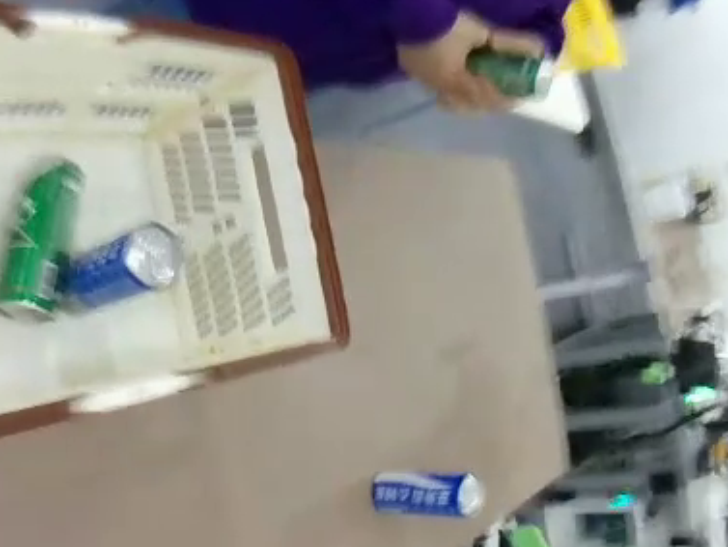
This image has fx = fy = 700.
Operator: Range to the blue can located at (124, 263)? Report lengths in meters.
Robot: 0.486 meters
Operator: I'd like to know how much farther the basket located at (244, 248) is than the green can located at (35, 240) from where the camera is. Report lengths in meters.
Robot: 0.089 meters
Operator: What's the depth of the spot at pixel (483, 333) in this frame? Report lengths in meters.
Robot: 1.096 meters
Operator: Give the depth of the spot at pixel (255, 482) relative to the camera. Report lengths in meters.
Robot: 0.693 meters
